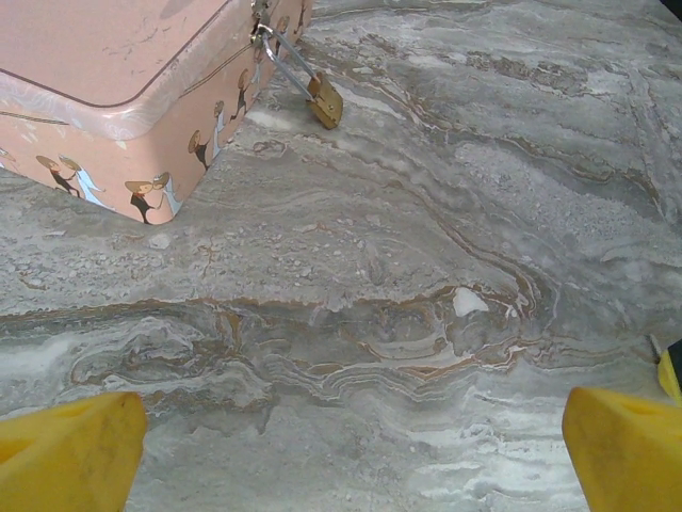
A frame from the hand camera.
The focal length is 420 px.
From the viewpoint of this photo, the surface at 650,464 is 7 cm away.
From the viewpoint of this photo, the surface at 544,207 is 29 cm away.
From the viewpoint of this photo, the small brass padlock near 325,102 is 28 cm away.
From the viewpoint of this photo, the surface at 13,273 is 21 cm away.
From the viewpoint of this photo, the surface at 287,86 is 31 cm away.
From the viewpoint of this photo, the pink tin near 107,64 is 17 cm away.
